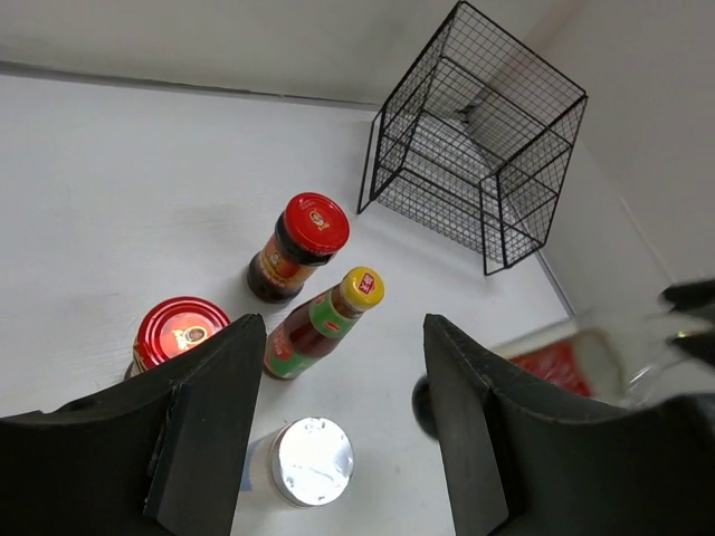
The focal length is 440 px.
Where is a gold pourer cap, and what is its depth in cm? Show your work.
Pixel: (361, 287)
Endpoints: (350, 270), (374, 305)
Size in the image = √((374 - 350)² + (305 - 270)²) = 42 px
Actual size ≈ 3.2 cm
Distance from the camera = focal length · actual size / size in the image = 440 · 3.2 / 42 = 33.5 cm
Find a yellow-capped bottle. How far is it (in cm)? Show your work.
Pixel: (311, 332)
Endpoints: (303, 305), (339, 341)
Size in the image = √((339 - 303)² + (341 - 305)²) = 51 px
Actual size ≈ 4.4 cm
Distance from the camera = focal length · actual size / size in the image = 440 · 4.4 / 51 = 38.0 cm
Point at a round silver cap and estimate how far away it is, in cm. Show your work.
Pixel: (314, 460)
Endpoints: (312, 418), (312, 506)
Size in the image = 506 - 418 = 88 px
Actual size ≈ 5.5 cm
Distance from the camera = focal length · actual size / size in the image = 440 · 5.5 / 88 = 27.5 cm
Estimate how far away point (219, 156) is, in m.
0.555
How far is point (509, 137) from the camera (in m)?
0.907
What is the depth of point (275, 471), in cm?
28.1
